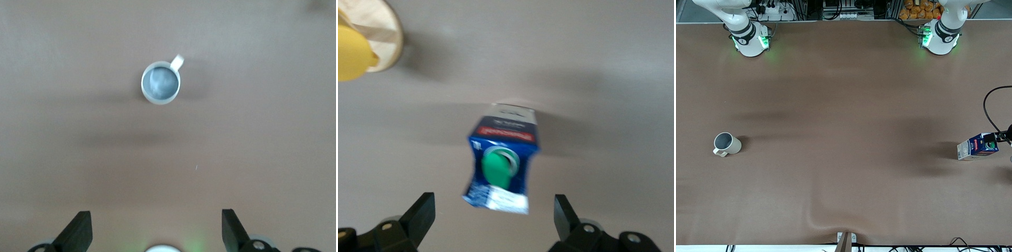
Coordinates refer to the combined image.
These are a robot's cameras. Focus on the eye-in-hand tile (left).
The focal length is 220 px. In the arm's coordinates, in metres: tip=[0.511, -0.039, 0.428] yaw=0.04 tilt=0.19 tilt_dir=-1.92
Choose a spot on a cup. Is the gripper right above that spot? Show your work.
Cup: pixel (160, 82)
Spot straight below the gripper: (178, 107)
Offset right in the image ≈ -0.042 m
Offset up in the image ≈ 0.066 m
Image right, in the arm's axes = (cos(yaw), sin(yaw)) = (cos(0.04), sin(0.04)) = (0.999, 0.040)
Image up, in the arm's axes = (-sin(yaw), cos(yaw)) = (-0.040, 0.999)
Move = offset right * image right + offset up * image up = -0.042 * (0.999, 0.040) + 0.066 * (-0.040, 0.999) = (-0.045, 0.064) m
New position = tip + move = (0.511, -0.039) + (-0.045, 0.064) = (0.466, 0.025) m
Length of the move = sqrt((-0.045)^2 + 0.064^2) = 0.078 m
Lined up (within 0.02 m)? 0.078 >= 0.02, so no
